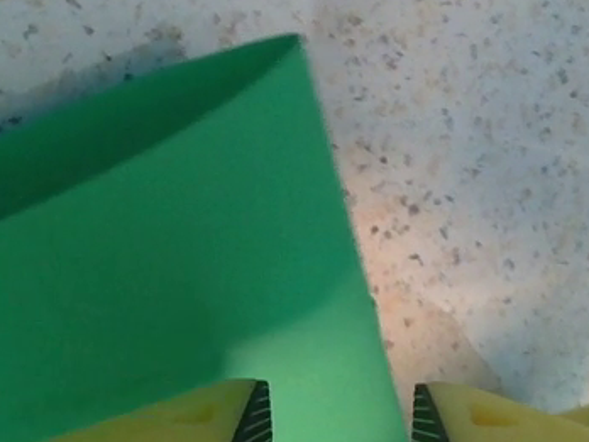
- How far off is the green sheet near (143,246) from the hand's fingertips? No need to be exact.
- Close to 4 cm.
